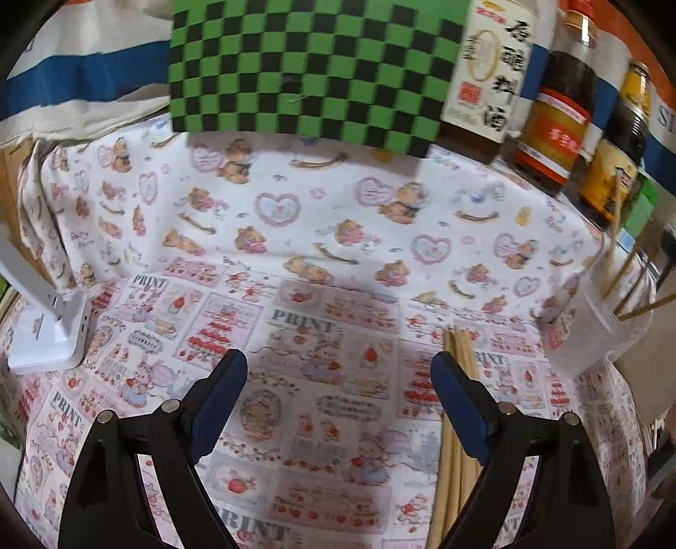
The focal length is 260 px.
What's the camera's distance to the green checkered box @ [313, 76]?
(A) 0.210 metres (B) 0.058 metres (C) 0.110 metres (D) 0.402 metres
C

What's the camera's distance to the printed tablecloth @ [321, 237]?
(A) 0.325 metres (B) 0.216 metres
B

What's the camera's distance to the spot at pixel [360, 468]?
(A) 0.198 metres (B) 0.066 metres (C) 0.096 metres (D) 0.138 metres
D

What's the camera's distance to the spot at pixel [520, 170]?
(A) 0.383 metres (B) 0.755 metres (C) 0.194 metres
C

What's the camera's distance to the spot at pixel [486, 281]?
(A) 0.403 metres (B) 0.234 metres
B

